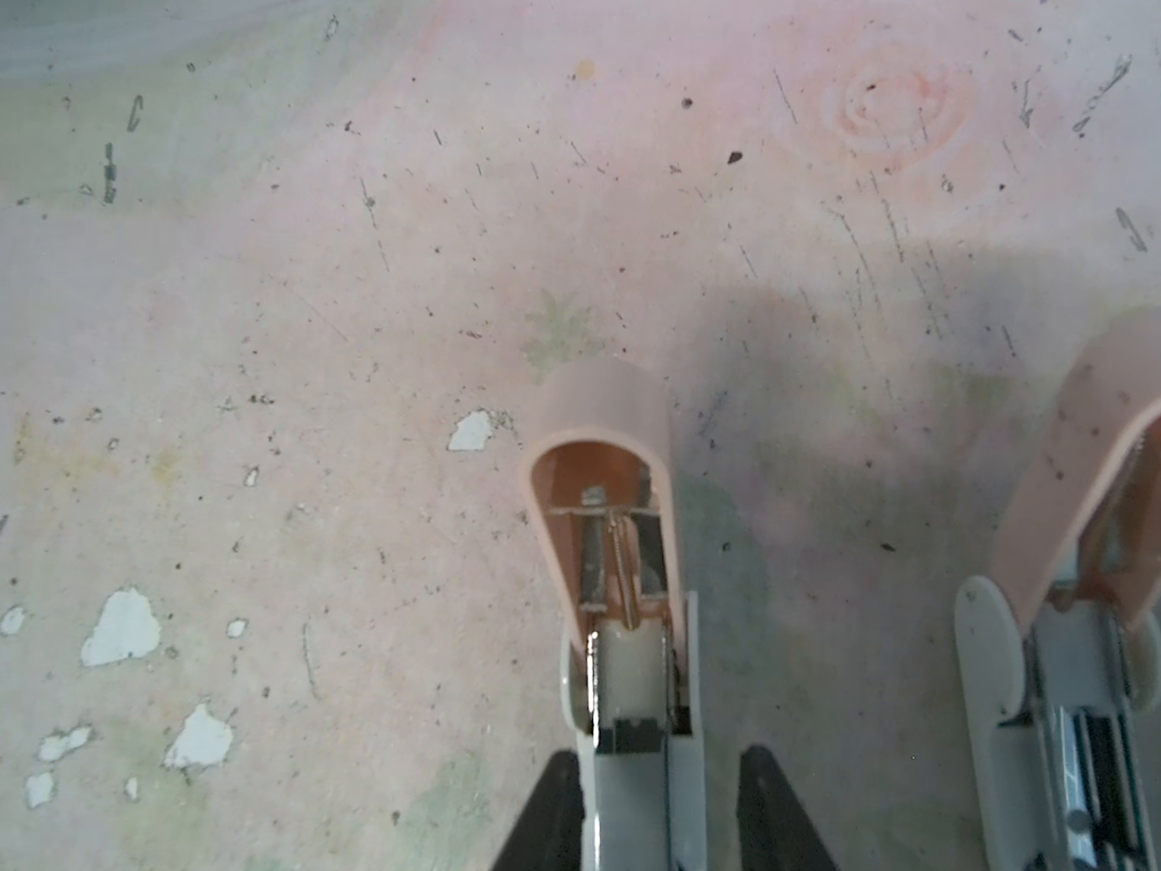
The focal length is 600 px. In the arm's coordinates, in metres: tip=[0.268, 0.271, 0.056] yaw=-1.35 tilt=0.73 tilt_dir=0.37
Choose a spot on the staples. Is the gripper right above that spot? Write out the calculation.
Staples: pixel (635, 820)
Where the gripper would land: (662, 746)
Error right in the picture ≈ -0.005 m
Error up in the picture ≈ -0.013 m
Picture right, in the arm's axes = (cos(yaw), sin(yaw)) = (cos(-1.35), sin(-1.35)) = (0.219, -0.976)
Picture up, in the arm's axes = (-sin(yaw), cos(yaw)) = (0.976, 0.219)
Move = error right * picture right + error up * picture up = -0.005 * (0.219, -0.976) + (-0.013) * (0.976, 0.219) = (-0.014, 0.002) m
Target = tip + move = (0.268, 0.271) + (-0.014, 0.002) = (0.254, 0.273) m
Length of the move = sqrt((-0.014)^2 + 0.002^2) = 0.014 m
Lined up (within 0.02 m)? 0.014 < 0.02, so yes
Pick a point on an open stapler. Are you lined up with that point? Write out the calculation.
Open stapler: pixel (635, 676)
Where the gripper would land: (662, 746)
Error right in the picture ≈ -0.004 m
Error up in the picture ≈ 0.012 m
Picture right, in the arm's axes = (cos(yaw), sin(yaw)) = (cos(-1.35), sin(-1.35)) = (0.219, -0.976)
Picture up, in the arm's axes = (-sin(yaw), cos(yaw)) = (0.976, 0.219)
Move = error right * picture right + error up * picture up = -0.004 * (0.219, -0.976) + 0.012 * (0.976, 0.219) = (0.011, 0.007) m
Target = tip + move = (0.268, 0.271) + (0.011, 0.007) = (0.279, 0.278) m
Length of the move = sqrt(0.011^2 + 0.007^2) = 0.013 m
Lined up (within 0.02 m)? 0.013 < 0.02, so yes
